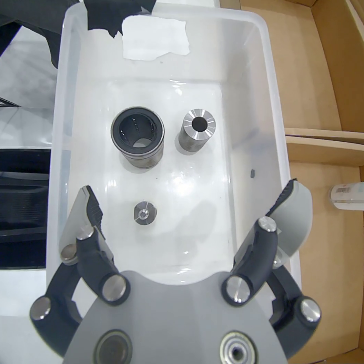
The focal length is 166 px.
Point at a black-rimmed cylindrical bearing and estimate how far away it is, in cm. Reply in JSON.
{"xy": [137, 138], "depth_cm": 22.1}
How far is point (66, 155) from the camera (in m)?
0.131
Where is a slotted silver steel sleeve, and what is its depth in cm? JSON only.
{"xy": [197, 132], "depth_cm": 18.8}
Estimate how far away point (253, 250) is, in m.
0.073
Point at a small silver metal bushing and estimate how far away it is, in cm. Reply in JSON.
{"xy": [144, 214], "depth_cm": 17.2}
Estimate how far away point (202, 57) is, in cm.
21.0
